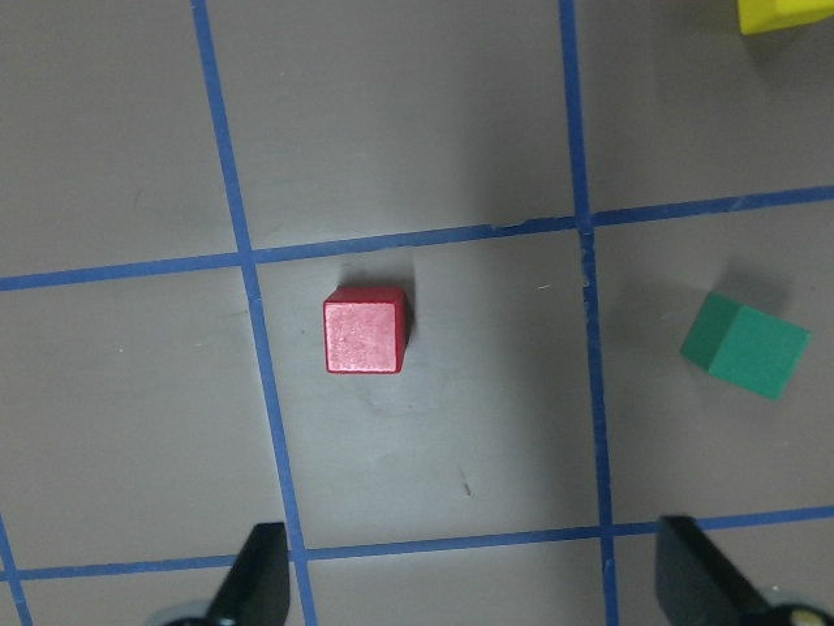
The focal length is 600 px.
<question>Splitting the photo down the middle, which half would be safe to throw away if the green cube at pixel (746, 346) is needed, left or right?</question>
<answer>left</answer>
<question>Which way would a fan aimed from the red block at pixel (366, 320) at the green cube at pixel (746, 346) push the air, left or right as seen by the camera?</question>
<answer>right</answer>
<question>From the camera's view, to sweep the red block at pixel (366, 320) away from the gripper, do you sweep to the right?</question>
<answer>no</answer>
